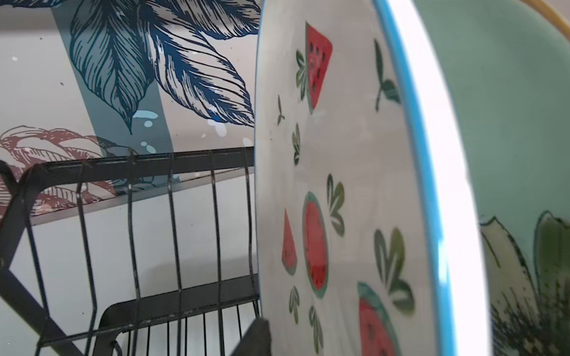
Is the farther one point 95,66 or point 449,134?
point 95,66

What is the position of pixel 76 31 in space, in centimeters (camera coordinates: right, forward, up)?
(-22.6, 39.0, 15.5)

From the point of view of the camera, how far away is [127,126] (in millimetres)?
485

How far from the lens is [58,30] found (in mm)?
384

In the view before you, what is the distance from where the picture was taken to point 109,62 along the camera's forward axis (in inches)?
16.63

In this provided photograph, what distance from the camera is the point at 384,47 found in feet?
0.191

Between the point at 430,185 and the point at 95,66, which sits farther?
the point at 95,66

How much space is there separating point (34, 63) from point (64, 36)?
4.3cm

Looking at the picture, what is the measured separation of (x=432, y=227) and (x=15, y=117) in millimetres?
512

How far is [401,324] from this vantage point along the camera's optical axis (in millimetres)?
65

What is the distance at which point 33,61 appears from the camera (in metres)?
0.398

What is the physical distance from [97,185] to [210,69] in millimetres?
228

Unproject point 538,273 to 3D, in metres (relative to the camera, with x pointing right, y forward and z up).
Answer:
(0.080, 0.094, -0.029)

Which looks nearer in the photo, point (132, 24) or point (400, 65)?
point (400, 65)

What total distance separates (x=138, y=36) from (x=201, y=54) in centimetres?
7.4

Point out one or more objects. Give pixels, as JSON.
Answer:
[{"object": "flower", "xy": [551, 349]}]

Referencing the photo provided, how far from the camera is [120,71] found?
0.433 metres

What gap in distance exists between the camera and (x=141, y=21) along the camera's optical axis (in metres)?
0.402
